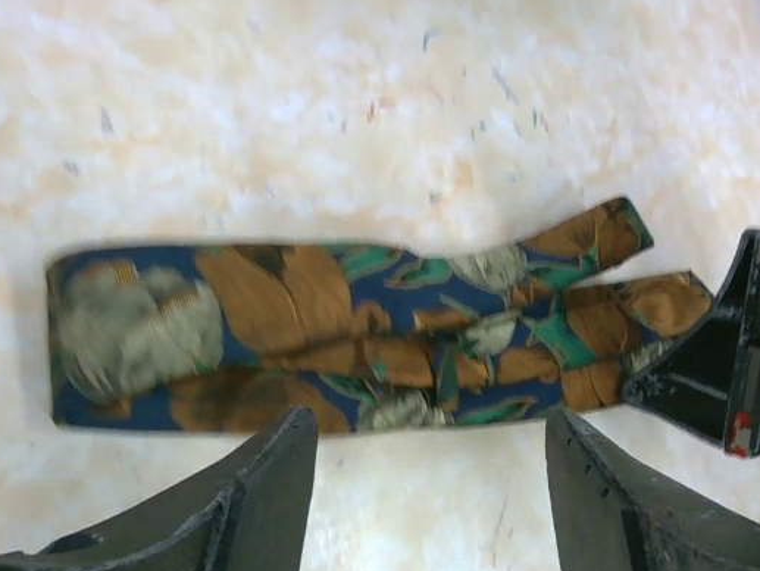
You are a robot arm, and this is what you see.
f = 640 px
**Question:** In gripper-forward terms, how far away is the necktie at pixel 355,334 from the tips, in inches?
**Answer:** about 4.0 in

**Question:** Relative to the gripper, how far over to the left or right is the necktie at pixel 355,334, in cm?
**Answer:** left: 3.3 cm

